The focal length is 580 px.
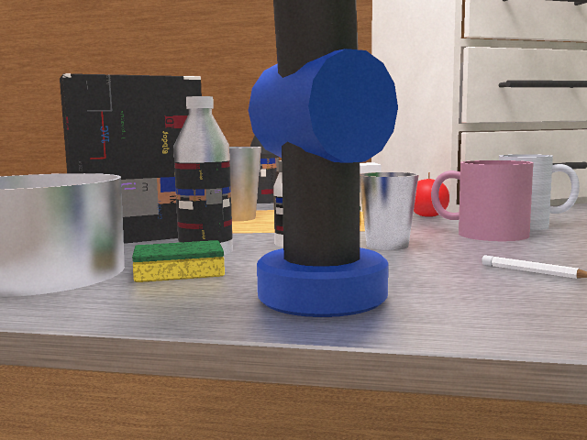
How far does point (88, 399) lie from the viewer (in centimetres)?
210.1

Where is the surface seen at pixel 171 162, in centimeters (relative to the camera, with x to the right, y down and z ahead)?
(-15.6, -7.4, 74.1)

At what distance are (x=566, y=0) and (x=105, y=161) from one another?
731mm

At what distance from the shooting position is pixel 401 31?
104.5 centimetres

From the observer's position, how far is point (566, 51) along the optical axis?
3.105 feet

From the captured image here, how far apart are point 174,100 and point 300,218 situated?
0.356m

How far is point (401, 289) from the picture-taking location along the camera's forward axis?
50.8 centimetres

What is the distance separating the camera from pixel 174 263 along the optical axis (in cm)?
54.8

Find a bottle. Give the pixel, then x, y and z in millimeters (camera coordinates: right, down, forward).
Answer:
(203,178), at (-99, -46, 632)

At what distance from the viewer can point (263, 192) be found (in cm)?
108.8

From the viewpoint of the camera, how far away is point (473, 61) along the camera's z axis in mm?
895

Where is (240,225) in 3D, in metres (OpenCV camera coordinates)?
(-0.077, 0.009, 0.846)

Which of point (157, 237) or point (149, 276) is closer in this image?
point (149, 276)

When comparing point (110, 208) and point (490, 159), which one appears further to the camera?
point (490, 159)

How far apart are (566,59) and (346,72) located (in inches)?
27.23

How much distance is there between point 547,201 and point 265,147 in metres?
0.465

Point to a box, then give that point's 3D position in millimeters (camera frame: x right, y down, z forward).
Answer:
[129,141], at (-203, -97, 716)

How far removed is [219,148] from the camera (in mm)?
637

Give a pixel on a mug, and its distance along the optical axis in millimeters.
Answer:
[491,199], 701 millimeters

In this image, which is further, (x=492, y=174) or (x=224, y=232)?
(x=492, y=174)

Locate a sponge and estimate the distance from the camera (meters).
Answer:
(178, 261), 0.549 meters
